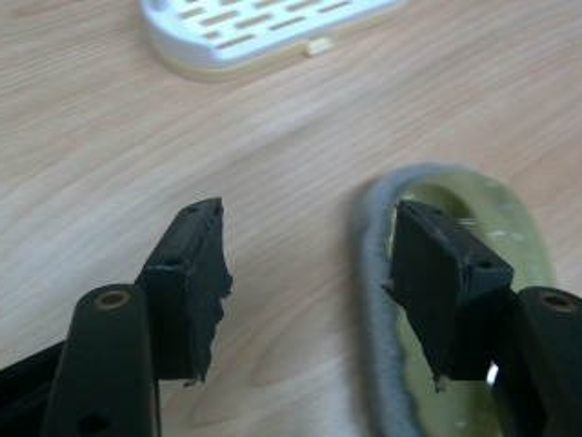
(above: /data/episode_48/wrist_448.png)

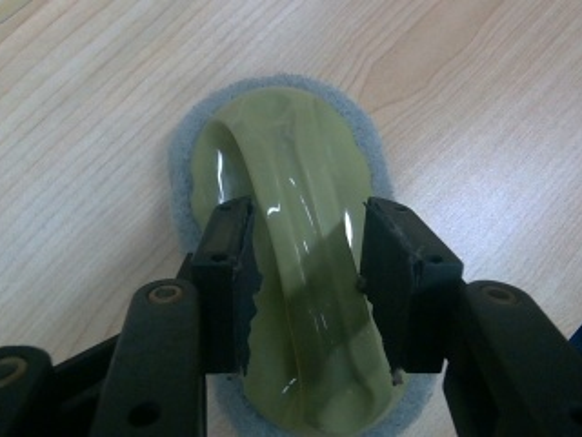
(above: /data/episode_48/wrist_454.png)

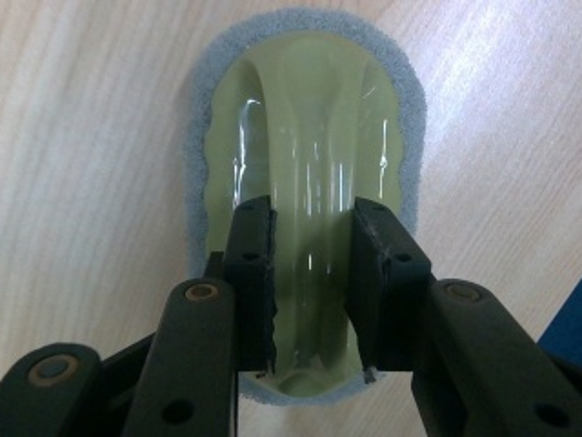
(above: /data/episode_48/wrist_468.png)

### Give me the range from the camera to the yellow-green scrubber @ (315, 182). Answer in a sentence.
The camera is separated from the yellow-green scrubber @ (315, 182) by 9.8 cm.

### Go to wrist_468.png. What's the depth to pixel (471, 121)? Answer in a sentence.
From the lens, pixel (471, 121) is about 15.0 cm away.

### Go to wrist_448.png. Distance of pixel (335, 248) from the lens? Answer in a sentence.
The camera sees pixel (335, 248) at a depth of 18.7 cm.

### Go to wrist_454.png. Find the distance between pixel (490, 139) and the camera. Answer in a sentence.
Pixel (490, 139) lies at roughly 17.0 cm from the camera.

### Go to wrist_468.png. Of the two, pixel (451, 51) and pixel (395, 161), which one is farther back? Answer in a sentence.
For pixel (451, 51) versus pixel (395, 161), the deeper object is pixel (451, 51).

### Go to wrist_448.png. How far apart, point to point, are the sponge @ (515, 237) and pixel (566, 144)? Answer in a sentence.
The distance of the sponge @ (515, 237) from pixel (566, 144) is about 10.9 cm.

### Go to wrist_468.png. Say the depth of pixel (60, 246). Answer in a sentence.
The estimated depth of pixel (60, 246) from the camera is 15.8 cm.

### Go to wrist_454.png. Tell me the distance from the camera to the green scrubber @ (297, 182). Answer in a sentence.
The camera sees the green scrubber @ (297, 182) at a depth of 10.1 cm.

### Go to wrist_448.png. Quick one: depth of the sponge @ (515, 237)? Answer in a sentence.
The range from the camera to the sponge @ (515, 237) is 16.2 cm.

